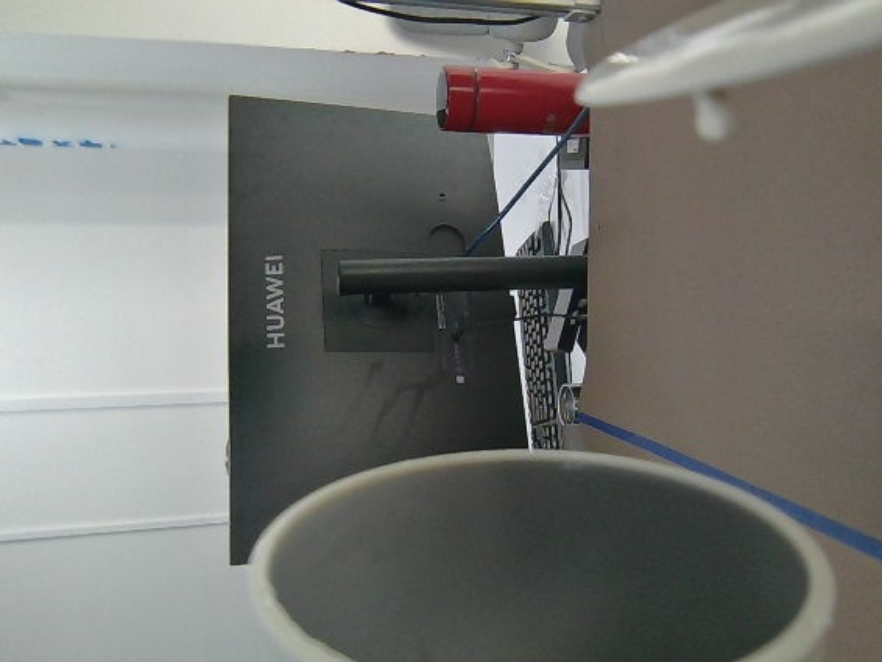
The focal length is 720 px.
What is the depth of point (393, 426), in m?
0.76
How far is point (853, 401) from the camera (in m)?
0.37
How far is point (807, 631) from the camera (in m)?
0.10
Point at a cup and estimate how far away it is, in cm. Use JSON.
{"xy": [504, 598], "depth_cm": 14.2}
